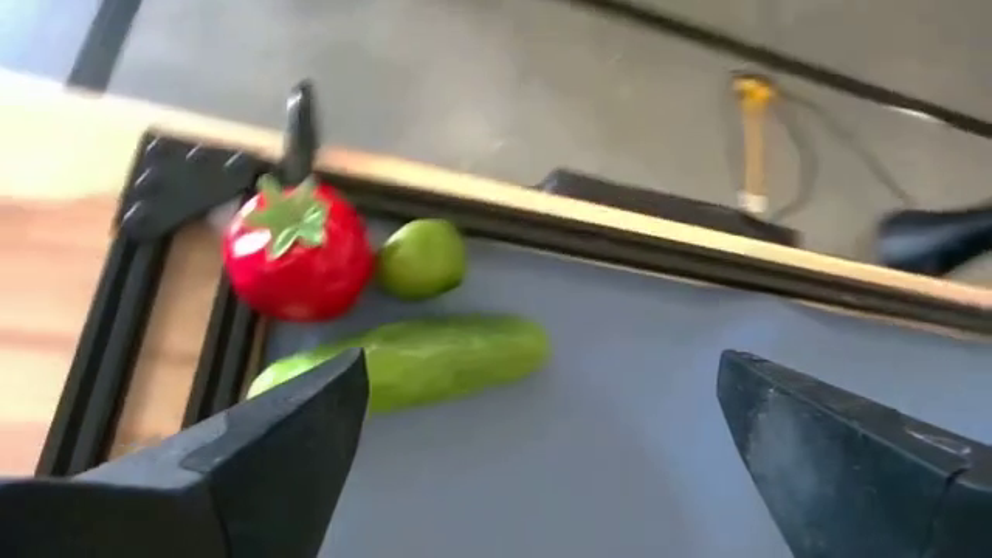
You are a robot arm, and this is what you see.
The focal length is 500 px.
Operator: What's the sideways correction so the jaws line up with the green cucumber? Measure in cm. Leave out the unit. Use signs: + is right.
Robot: -5.8
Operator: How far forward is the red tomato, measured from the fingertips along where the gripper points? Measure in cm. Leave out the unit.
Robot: 12.1
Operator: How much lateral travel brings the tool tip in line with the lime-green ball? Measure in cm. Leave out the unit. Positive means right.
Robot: -5.4
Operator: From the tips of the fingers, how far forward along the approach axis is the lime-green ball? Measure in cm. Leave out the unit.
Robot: 16.7
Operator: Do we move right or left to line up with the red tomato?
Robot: left
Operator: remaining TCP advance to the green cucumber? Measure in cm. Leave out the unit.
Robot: 13.2
